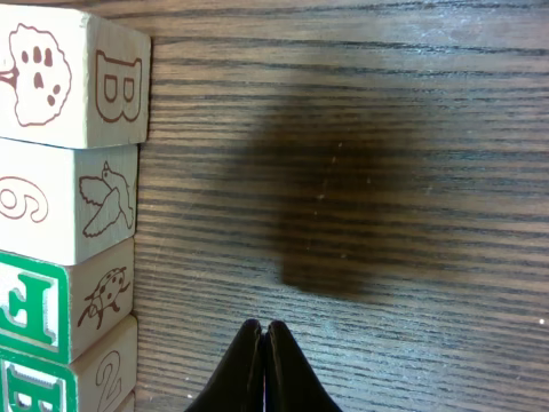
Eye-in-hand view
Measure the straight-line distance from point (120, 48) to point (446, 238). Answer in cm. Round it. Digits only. 10
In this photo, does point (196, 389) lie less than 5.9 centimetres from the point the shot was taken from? No
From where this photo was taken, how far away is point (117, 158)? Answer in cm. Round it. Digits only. 10
